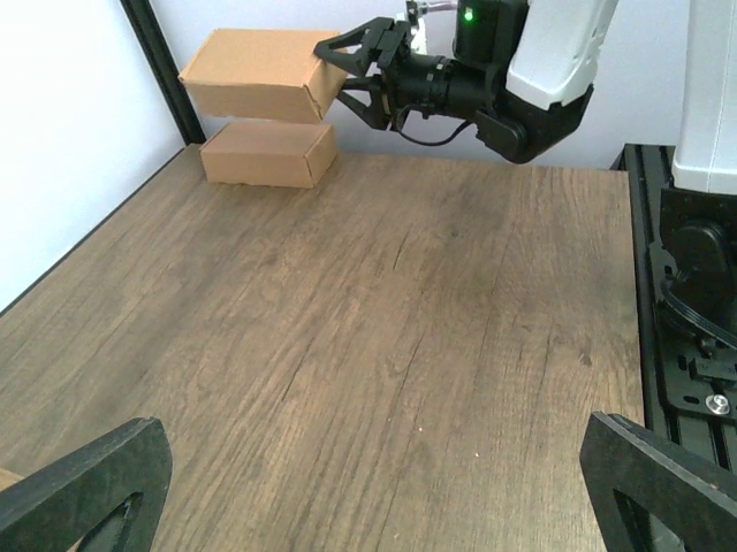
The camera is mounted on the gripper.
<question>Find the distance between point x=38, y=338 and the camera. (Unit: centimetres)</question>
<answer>I'd estimate 51.2 cm.</answer>
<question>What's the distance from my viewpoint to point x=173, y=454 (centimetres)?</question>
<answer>38.9 cm or so.</answer>
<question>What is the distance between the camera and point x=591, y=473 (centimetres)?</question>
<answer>It's 9.2 cm away.</answer>
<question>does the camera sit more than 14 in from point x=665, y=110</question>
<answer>yep</answer>
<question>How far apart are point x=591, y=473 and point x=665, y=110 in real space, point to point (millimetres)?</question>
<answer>roughly 652 mm</answer>
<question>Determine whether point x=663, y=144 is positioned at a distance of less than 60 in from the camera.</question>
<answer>yep</answer>
